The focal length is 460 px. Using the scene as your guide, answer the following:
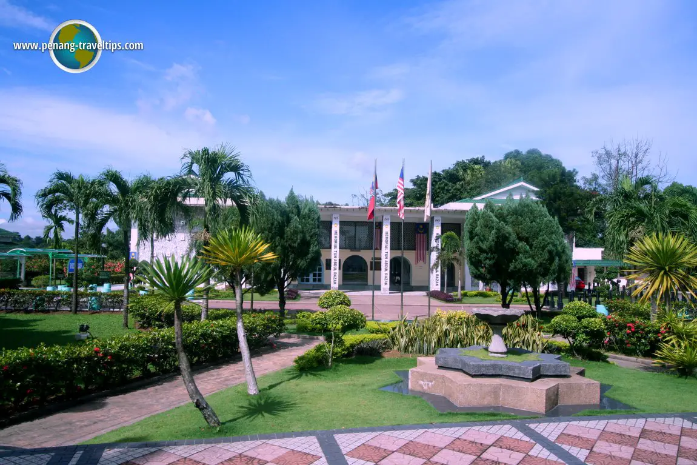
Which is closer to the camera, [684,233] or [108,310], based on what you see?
[684,233]

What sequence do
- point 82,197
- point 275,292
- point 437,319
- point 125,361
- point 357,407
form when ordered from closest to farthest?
point 357,407 < point 125,361 < point 437,319 < point 82,197 < point 275,292

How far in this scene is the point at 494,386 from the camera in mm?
7742

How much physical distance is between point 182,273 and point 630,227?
13578 millimetres

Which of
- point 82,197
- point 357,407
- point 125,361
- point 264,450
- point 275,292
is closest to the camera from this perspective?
point 264,450

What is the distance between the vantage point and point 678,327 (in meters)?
10.5

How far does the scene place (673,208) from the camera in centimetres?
1368

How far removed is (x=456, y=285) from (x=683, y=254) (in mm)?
26863

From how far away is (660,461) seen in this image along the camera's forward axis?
541 centimetres

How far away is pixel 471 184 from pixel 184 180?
1722 inches

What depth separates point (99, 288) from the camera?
3406 centimetres

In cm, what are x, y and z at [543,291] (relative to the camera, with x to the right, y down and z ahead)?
(1515, 460, 3566)

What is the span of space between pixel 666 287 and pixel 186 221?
505 inches

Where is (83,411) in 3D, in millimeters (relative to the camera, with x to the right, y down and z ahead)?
(-4289, 2909, 7457)

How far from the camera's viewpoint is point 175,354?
995 centimetres

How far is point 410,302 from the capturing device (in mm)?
28703

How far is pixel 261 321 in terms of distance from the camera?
42.6 feet

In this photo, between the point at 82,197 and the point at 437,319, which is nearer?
the point at 437,319

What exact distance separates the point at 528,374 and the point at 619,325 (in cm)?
581

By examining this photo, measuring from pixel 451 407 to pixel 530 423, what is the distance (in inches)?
52.2

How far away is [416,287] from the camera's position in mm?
37531

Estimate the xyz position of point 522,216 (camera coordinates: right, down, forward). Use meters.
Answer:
(6.71, -0.61, 17.77)
